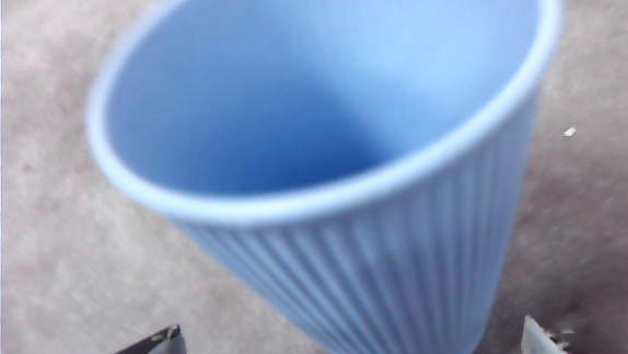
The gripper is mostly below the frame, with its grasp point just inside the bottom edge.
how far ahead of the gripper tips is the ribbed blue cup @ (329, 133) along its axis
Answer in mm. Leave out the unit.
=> 28
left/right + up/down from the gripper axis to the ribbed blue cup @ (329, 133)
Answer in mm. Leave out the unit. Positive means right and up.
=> -8, 51
